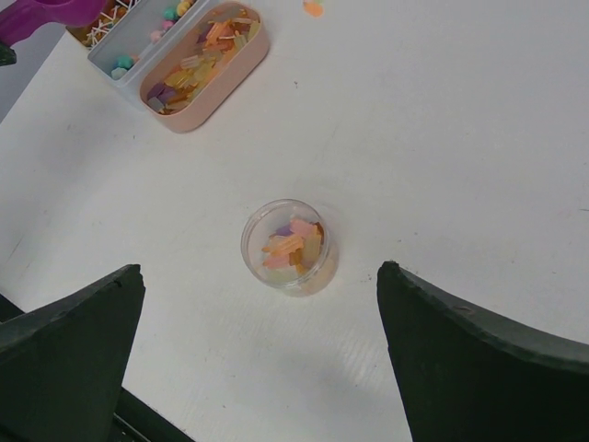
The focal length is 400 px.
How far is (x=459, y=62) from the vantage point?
45.8 centimetres

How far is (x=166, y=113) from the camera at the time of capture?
1.657 feet

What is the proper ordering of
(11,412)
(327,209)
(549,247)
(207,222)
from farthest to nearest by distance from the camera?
1. (207,222)
2. (327,209)
3. (549,247)
4. (11,412)

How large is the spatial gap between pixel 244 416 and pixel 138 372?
0.422 feet

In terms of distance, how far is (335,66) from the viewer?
0.501 metres

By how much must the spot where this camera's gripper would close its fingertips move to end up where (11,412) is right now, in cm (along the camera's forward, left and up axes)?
(-8.2, 3.7, -1.6)

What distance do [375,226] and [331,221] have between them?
4.4 cm

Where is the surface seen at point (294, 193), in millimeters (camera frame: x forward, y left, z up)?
(444, 0, 30)

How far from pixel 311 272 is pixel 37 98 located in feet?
1.951

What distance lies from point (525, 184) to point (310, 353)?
0.256 metres

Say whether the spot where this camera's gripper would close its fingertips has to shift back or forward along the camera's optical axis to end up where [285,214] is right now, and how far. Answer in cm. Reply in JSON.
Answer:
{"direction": "forward", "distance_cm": 23.8}

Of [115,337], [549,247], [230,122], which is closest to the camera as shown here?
[115,337]

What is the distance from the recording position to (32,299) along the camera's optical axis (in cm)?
48.2

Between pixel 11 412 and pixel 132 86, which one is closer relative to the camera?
pixel 11 412

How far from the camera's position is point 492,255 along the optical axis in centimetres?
37.1

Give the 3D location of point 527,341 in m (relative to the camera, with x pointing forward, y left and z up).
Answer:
(0.080, -0.045, -0.023)

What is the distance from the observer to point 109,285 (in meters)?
0.113

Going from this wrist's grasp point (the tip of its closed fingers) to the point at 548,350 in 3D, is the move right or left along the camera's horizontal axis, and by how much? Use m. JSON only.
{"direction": "right", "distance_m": 0.058}

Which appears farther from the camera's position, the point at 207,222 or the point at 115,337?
the point at 207,222

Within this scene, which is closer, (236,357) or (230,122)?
(236,357)

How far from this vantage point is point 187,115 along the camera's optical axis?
1.601ft

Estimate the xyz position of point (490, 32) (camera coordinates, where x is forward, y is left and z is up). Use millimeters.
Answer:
(463, -219, 211)

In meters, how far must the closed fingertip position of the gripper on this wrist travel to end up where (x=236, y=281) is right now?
0.281

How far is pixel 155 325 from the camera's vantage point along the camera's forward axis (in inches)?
16.75

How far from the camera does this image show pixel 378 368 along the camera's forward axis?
14.04 inches

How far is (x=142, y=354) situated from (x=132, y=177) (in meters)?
0.233

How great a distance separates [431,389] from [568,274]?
0.314m
